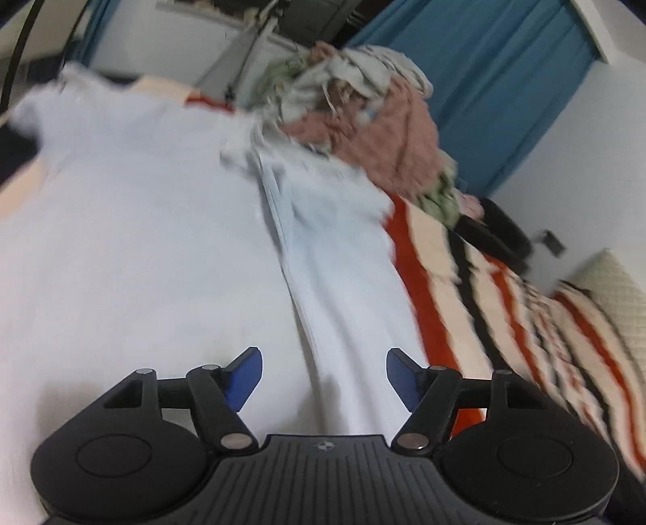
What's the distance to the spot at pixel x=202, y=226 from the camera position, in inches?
9.6 in
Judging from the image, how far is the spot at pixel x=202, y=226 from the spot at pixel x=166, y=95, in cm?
31.3 cm
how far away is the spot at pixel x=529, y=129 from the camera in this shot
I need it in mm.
1535 mm
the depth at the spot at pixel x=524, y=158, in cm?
168.2 cm
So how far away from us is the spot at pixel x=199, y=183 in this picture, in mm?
282 mm
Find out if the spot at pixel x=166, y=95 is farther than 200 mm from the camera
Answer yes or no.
yes
